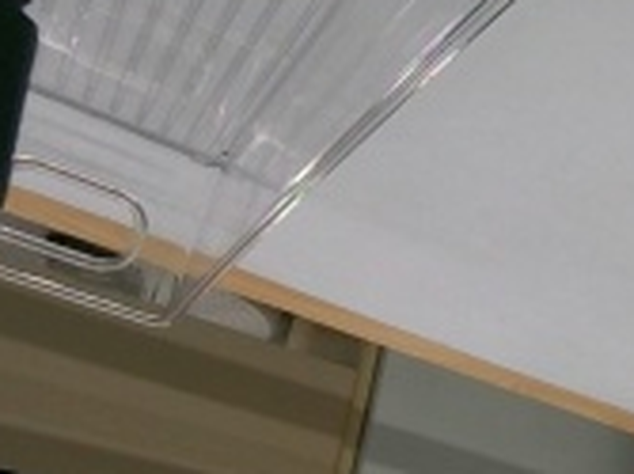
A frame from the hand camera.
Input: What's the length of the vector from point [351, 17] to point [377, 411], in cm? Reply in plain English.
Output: The distance from point [351, 17] to point [377, 411] is 141.7 centimetres.
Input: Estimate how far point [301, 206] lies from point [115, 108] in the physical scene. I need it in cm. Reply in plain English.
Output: From point [115, 108] to point [301, 206] it is 8.8 centimetres.
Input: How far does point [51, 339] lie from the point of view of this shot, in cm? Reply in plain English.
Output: The z-distance from the camera to point [51, 339] is 145.3 centimetres.
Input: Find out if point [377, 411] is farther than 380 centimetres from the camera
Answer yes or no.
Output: no
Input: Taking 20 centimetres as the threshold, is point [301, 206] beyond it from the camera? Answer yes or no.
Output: yes
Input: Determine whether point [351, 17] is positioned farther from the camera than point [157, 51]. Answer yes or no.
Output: no
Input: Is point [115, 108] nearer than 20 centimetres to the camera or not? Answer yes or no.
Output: no
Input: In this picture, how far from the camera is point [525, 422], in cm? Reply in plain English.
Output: The estimated depth of point [525, 422] from the camera is 168.6 centimetres.
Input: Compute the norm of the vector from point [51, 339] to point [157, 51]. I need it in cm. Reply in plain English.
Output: The direct distance between point [51, 339] and point [157, 51] works out to 123.3 centimetres.
